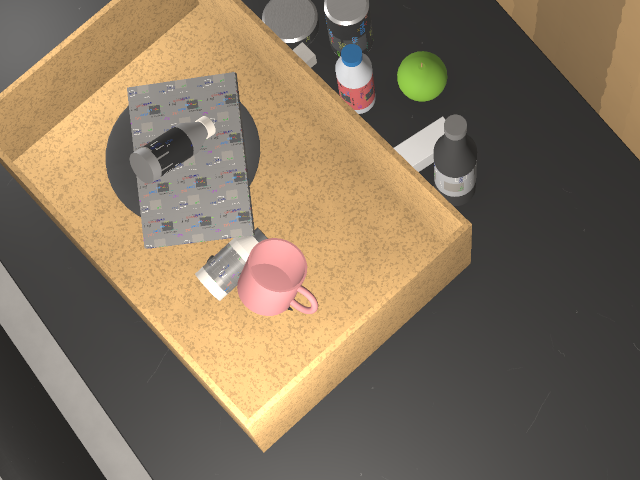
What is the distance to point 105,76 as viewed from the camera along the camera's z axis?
2230 millimetres

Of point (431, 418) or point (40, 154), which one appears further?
point (40, 154)

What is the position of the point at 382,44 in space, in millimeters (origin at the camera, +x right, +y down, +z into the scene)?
(95, -297, 2231)

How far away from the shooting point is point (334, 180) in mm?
2164

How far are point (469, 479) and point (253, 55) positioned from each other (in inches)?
28.16

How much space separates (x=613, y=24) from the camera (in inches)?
81.23

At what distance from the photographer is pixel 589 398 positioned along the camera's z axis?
203.2cm

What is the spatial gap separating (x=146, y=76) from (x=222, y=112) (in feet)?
0.702

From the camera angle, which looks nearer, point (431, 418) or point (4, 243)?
point (431, 418)

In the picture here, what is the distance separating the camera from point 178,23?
2269 millimetres

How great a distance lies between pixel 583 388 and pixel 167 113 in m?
0.703

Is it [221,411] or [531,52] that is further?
[531,52]

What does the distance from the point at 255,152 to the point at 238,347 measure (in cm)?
29.4

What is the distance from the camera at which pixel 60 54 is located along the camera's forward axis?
209.2 cm

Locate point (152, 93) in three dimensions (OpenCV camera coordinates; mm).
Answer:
(-240, -210, 2104)

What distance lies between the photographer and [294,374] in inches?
81.72

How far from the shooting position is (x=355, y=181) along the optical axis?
85.06 inches
